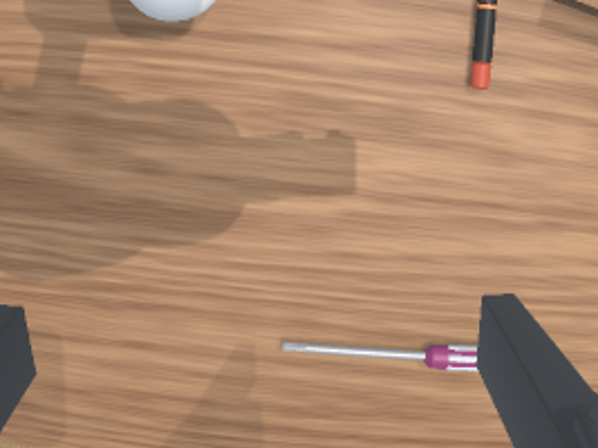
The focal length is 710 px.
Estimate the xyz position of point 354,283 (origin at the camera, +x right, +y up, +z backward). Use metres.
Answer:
(0.024, -0.026, -0.303)

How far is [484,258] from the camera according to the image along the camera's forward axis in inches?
11.81

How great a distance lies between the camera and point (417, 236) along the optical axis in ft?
0.97

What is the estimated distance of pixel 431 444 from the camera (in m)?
0.33

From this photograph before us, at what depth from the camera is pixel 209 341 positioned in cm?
31.1

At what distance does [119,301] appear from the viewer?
12.03 inches

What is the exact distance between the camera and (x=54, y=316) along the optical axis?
0.31 m

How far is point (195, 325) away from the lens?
0.31 metres

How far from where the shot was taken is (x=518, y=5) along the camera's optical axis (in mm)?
268

